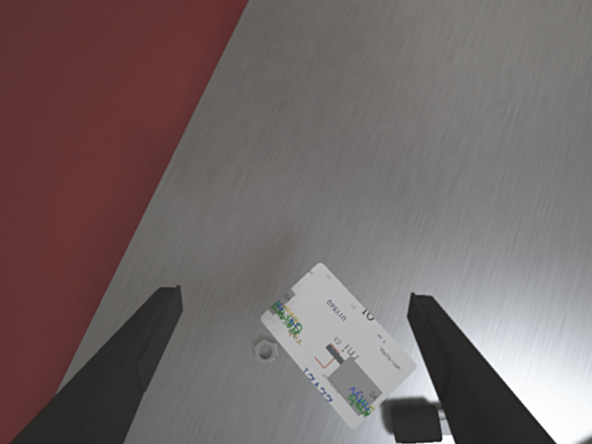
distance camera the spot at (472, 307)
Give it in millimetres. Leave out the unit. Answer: 235
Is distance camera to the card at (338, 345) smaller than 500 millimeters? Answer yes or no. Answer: Yes
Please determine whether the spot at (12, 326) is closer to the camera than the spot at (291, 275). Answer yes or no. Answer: No
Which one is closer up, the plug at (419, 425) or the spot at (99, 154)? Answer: plug at (419, 425)
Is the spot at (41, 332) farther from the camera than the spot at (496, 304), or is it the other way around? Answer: spot at (41, 332)
